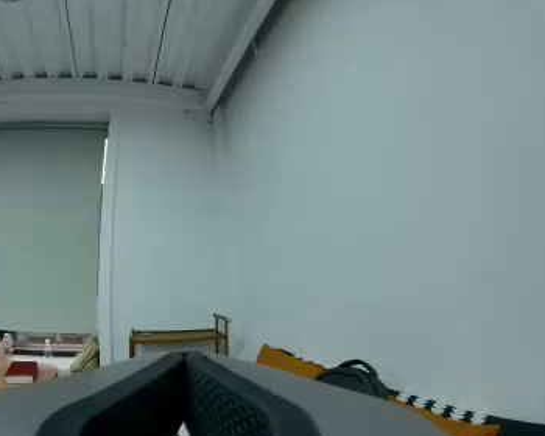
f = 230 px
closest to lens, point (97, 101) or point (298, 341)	point (298, 341)
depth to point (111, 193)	159 cm
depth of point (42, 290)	124 cm
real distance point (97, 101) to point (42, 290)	180 cm
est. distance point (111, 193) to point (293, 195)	140 cm
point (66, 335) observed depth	128 cm
